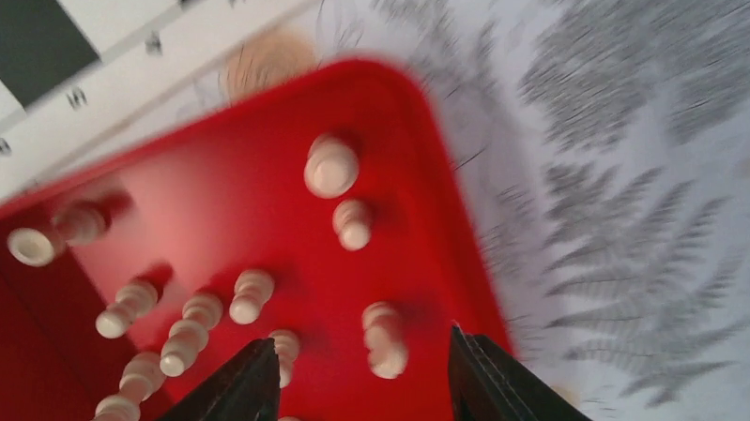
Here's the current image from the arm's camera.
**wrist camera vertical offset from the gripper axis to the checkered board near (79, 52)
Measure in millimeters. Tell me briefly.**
63 mm up relative to the gripper axis.

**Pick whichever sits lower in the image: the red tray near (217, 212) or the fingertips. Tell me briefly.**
In the image, the fingertips appear lower than the red tray near (217, 212).

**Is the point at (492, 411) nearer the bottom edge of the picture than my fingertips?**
Yes.

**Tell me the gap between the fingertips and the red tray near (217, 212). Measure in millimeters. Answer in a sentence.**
That's about 106 mm.

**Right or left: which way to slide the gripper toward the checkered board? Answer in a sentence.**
I'm going with left.

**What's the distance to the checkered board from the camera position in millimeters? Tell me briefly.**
Around 152 mm.

